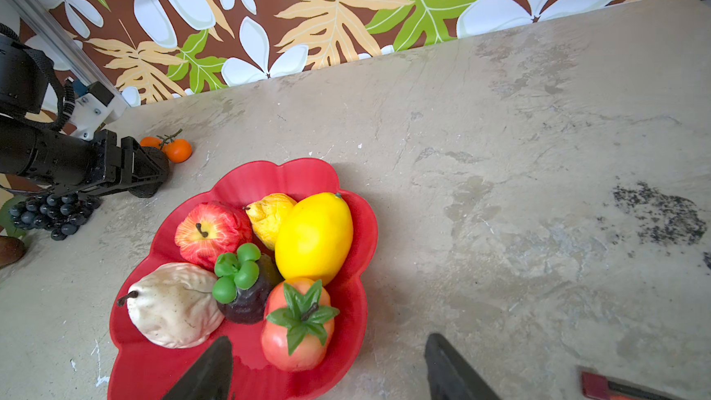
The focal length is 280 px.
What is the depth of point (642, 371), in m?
0.17
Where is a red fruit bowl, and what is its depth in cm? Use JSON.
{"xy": [151, 366], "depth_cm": 23.2}
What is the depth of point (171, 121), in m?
0.60
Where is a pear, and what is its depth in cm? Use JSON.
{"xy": [3, 252], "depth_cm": 43.1}
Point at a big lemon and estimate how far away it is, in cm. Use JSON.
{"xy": [317, 230], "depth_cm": 22.1}
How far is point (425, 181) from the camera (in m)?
0.30
